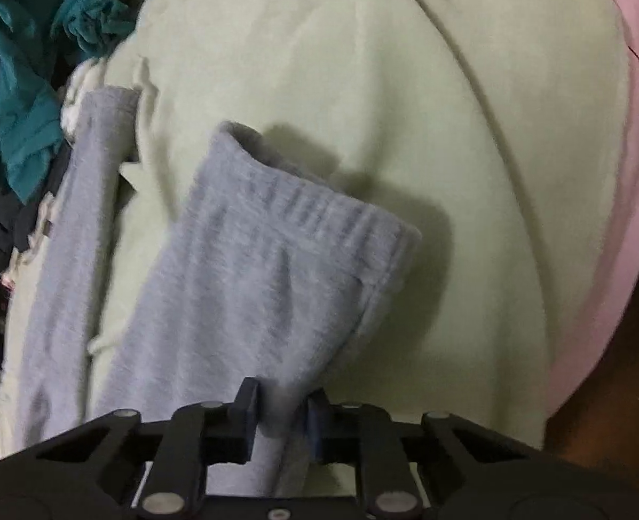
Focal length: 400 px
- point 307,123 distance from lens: 21.0 cm
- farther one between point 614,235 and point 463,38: point 463,38
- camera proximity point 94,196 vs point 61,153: point 94,196
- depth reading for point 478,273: 14.1 cm
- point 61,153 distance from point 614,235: 63.0 cm
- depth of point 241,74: 25.7 cm
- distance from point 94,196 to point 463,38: 33.3 cm
